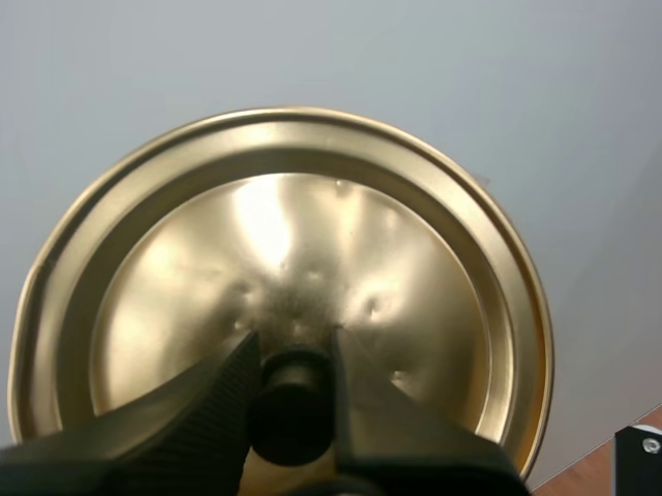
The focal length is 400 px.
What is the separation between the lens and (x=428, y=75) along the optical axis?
312 millimetres

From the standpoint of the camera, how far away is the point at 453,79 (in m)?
0.32

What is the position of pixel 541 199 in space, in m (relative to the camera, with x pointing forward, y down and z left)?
(0.373, -0.044, -0.189)

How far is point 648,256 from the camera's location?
442 millimetres

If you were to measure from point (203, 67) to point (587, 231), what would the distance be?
0.38 meters

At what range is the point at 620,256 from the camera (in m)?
0.43

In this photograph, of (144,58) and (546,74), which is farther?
(546,74)

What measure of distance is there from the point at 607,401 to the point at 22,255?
0.67 metres

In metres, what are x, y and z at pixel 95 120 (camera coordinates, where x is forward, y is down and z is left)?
(0.276, -0.088, 0.168)

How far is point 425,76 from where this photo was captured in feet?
1.02

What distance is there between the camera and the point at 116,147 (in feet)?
0.93

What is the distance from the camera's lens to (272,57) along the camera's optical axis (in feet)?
0.94

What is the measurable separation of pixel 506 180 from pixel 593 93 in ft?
0.35

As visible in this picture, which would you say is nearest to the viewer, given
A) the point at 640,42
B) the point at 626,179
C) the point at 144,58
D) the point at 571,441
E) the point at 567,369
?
the point at 144,58

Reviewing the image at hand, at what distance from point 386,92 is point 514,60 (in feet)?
0.36

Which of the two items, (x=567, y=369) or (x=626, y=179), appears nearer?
(x=626, y=179)

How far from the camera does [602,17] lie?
1.079 ft

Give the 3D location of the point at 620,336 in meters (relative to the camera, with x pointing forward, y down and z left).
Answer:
(0.483, 0.109, -0.342)

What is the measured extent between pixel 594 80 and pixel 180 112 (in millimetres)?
343

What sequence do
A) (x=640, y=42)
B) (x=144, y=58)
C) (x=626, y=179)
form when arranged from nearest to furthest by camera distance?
(x=144, y=58) < (x=640, y=42) < (x=626, y=179)

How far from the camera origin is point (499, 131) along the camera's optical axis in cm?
34.0

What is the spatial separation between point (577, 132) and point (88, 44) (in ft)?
1.29

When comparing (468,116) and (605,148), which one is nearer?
(468,116)
